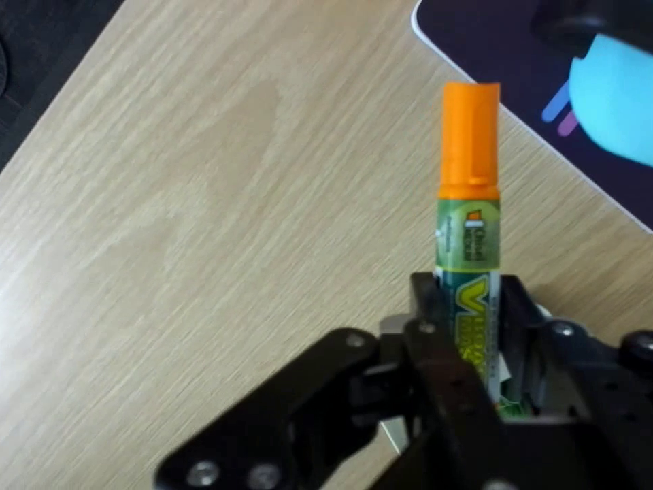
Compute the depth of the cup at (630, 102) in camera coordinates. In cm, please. 22.5 cm
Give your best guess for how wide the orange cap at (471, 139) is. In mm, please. 17 mm
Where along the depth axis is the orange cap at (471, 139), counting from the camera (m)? 0.151 m
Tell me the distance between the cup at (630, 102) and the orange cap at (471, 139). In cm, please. 11.7 cm
